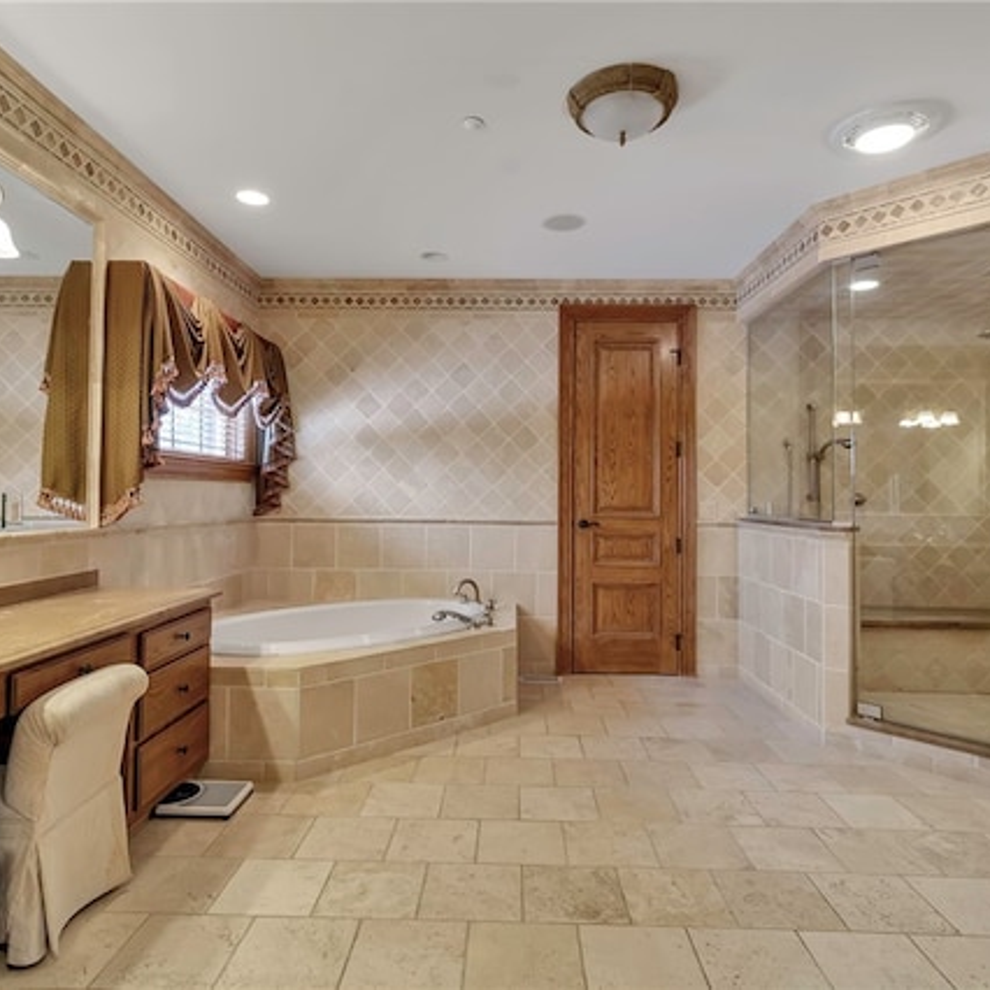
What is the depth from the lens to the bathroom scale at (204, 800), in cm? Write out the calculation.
Edge pixels: (152, 814), (254, 784)
True size across the line of sight ≈ 38.9 cm
Size in pixels = √((254 − 152)² + (814 − 784)²) = 106 px
Focal length ≈ 610 px
Distance = focal length × true size / size in pixels = 610 × 38.9 / 106 = 223.9 cm
